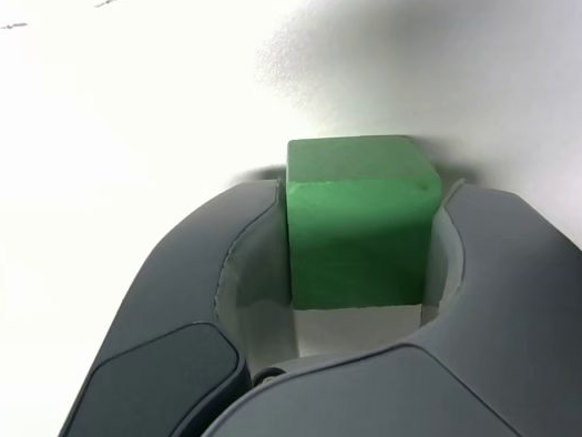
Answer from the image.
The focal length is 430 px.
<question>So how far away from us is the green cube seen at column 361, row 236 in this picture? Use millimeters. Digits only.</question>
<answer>107</answer>
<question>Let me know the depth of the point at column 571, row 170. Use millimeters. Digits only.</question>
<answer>148</answer>
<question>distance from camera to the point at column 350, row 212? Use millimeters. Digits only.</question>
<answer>104</answer>
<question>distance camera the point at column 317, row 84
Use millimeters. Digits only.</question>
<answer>135</answer>
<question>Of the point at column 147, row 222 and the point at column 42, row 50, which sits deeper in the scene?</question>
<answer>point at column 147, row 222</answer>
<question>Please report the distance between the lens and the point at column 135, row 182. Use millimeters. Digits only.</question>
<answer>149</answer>
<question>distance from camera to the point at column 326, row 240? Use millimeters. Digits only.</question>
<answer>107</answer>
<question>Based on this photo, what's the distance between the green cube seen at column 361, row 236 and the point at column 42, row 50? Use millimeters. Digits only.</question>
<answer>111</answer>
